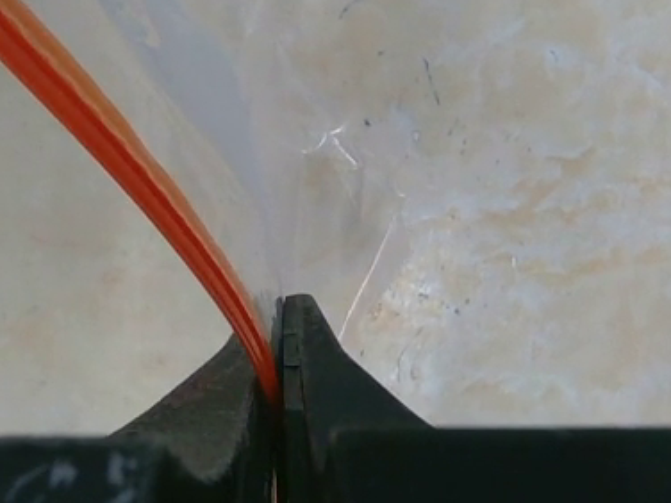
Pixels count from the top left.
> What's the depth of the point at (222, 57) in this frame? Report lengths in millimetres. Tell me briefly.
Around 340 millimeters.
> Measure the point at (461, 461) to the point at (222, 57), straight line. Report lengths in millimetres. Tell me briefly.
About 329 millimeters, straight-line.
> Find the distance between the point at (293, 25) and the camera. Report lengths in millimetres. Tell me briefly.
Maybe 339 millimeters.
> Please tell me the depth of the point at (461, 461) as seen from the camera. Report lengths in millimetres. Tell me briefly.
Depth: 35 millimeters.
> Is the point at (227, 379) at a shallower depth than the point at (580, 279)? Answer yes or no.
Yes.
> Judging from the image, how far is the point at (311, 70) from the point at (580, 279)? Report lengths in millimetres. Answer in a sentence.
I get 180 millimeters.
